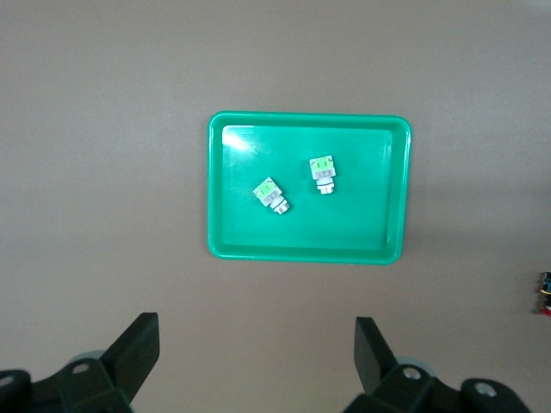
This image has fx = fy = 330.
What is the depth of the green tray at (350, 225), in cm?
56.2
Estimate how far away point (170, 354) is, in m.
0.644
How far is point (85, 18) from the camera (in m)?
0.554
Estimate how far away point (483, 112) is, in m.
0.565
